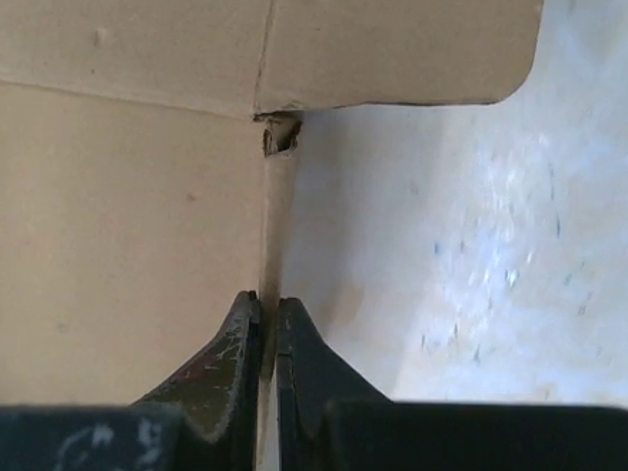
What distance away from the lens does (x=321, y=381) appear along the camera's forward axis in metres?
0.089

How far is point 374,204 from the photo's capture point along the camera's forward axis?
0.186 m

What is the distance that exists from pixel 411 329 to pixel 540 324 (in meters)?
0.043

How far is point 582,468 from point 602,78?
164 mm

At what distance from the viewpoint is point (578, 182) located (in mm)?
178

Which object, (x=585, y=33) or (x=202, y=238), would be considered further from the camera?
(x=202, y=238)

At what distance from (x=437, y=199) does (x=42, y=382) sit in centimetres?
16.7

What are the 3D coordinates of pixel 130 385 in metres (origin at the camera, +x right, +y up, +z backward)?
(-0.071, -0.058, -0.212)

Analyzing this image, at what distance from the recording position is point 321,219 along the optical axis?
0.190 metres

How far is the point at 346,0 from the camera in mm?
136

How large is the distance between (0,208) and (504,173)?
0.575ft

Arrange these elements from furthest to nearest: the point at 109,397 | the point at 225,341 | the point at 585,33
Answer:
the point at 109,397
the point at 585,33
the point at 225,341

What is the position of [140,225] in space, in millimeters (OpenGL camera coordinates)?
(-61, 4, -194)

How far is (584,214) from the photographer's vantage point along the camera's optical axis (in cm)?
18.0

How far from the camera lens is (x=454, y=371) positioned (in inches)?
7.88

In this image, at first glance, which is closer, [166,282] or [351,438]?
[351,438]

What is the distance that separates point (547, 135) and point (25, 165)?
0.572 feet

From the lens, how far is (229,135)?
0.600 feet

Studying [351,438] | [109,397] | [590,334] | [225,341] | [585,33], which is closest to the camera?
[351,438]

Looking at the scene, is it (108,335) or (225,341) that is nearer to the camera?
(225,341)

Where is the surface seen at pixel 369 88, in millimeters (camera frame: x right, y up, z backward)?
(14, 36, -138)

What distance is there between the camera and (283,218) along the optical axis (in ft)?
0.610

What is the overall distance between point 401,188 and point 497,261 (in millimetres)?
40
